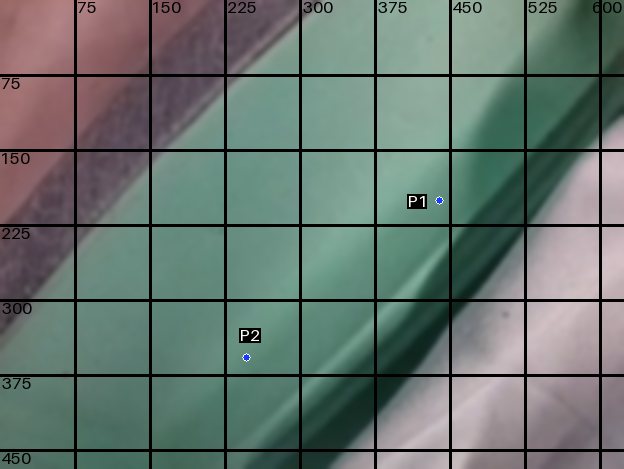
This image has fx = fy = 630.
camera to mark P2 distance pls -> 0.115m.
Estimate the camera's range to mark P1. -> 0.118m.
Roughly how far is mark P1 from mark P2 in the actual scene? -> 0.047m.
